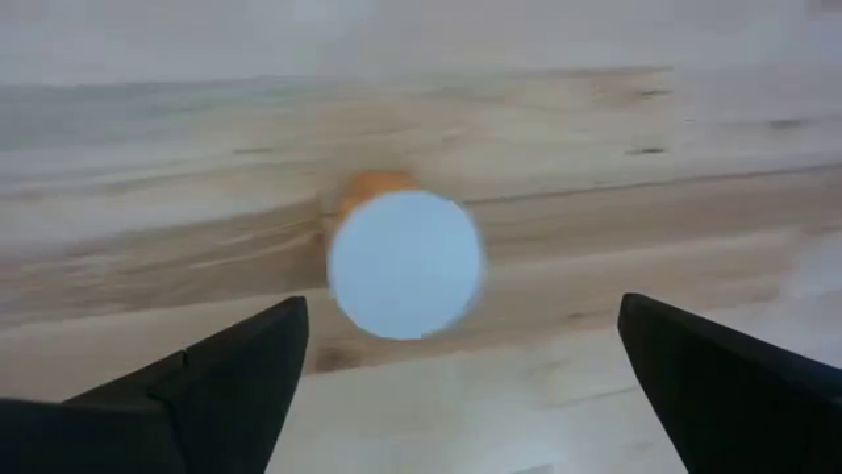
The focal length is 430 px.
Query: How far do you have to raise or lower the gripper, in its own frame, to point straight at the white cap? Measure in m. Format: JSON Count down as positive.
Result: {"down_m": -0.010}
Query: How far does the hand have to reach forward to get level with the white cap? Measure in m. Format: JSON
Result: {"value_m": 0.019}
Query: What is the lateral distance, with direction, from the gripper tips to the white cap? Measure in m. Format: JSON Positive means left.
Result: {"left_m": 0.015}
